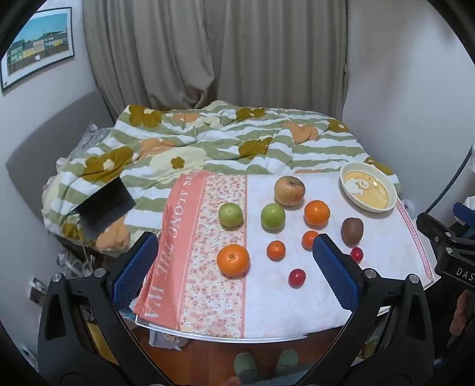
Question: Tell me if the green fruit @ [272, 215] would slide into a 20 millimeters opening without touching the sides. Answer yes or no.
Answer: no

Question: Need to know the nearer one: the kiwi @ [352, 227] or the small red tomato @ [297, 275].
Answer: the small red tomato

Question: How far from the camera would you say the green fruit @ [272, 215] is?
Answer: 35 centimeters

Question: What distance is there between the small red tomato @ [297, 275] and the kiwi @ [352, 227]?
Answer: 16 centimeters

